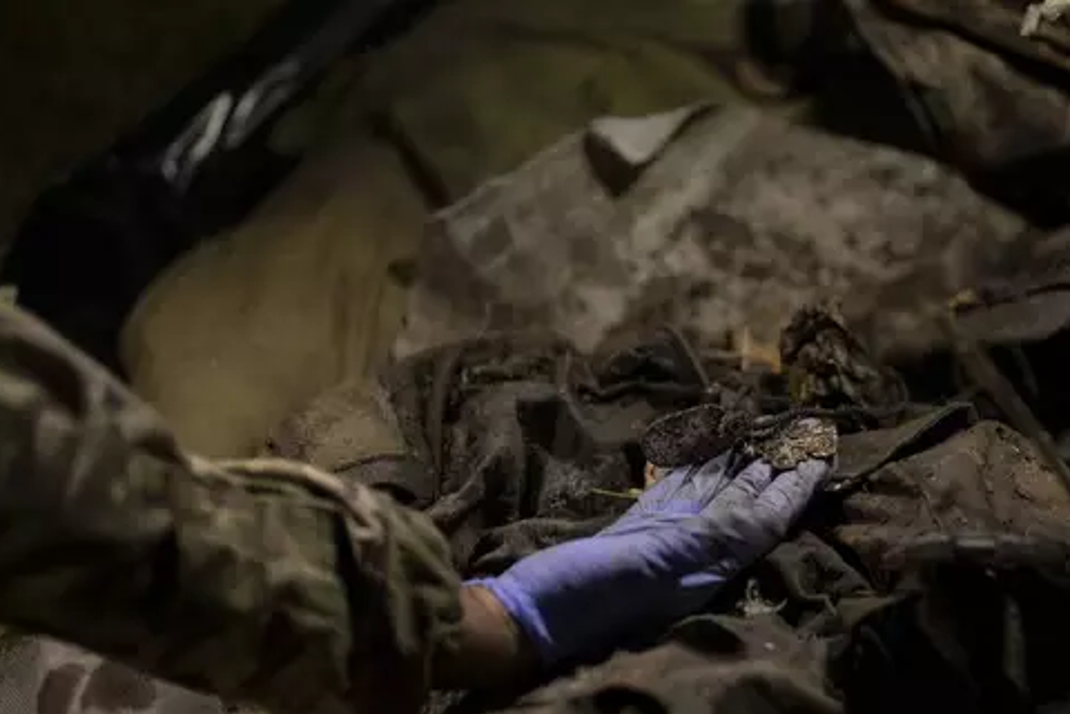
distance camera the purple latex glove
Give it in m. Round it. Return JSON. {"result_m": 1.3}
